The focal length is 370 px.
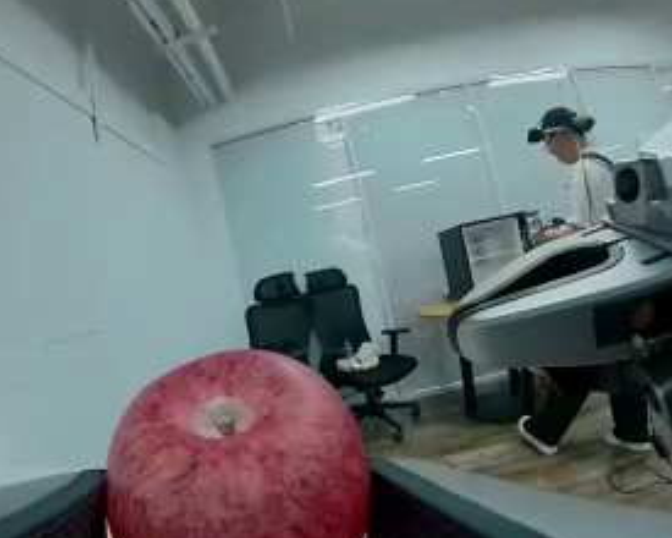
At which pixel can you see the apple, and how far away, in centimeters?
(240,485), 6.1 centimeters

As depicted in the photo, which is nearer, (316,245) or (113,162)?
(113,162)

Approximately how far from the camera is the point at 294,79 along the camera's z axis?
279.2 centimetres

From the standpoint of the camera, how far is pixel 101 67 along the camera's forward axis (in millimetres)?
1630

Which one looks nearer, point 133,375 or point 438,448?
point 133,375

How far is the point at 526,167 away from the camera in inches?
113.65

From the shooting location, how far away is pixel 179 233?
2.283m

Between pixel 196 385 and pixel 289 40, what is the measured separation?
3.171m

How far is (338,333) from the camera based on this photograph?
2.586 m

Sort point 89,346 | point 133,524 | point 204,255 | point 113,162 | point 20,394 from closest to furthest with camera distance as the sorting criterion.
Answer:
point 133,524
point 20,394
point 89,346
point 113,162
point 204,255

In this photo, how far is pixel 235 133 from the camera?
2.745 metres

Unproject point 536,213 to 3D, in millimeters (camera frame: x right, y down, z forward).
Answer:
(1347, -370, 2475)

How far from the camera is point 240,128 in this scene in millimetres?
2750

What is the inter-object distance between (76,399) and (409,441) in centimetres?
186.7

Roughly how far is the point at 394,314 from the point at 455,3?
8.728ft

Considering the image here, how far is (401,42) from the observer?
9.364 ft

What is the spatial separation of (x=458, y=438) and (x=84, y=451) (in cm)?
197.4

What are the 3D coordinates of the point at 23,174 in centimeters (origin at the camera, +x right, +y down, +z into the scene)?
(-103.4, -35.3, 94.7)
